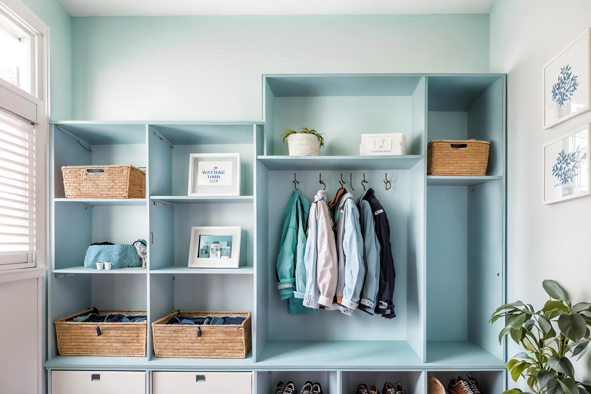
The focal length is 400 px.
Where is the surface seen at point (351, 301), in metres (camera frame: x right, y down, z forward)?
(0.33, 0.62, 2.40)

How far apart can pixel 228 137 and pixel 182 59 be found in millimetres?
701

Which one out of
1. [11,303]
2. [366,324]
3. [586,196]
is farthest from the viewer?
[366,324]

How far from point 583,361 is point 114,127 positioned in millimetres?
2725

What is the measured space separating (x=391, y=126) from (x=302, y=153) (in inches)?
30.6

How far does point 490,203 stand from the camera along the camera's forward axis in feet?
8.23

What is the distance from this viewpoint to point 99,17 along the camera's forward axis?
289cm

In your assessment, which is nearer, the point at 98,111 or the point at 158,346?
the point at 158,346

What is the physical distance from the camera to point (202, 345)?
241 cm

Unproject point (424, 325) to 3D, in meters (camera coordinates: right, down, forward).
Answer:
(0.76, 0.76, 2.39)

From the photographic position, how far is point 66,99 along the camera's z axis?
2799mm

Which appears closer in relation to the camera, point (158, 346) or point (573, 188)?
point (573, 188)

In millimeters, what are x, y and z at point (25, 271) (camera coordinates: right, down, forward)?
(-1467, 404, 2188)

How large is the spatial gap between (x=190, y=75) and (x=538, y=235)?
2.39 metres

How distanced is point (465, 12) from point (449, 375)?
2.53m

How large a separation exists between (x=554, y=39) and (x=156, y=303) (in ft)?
8.54

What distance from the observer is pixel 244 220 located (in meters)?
2.84

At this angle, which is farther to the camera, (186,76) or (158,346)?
(186,76)

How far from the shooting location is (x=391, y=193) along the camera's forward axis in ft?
9.23

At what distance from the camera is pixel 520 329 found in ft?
5.63

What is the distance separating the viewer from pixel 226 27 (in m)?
2.87

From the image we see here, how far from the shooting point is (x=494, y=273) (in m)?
2.44

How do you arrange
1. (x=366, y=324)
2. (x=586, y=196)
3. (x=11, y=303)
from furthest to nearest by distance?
(x=366, y=324) → (x=11, y=303) → (x=586, y=196)
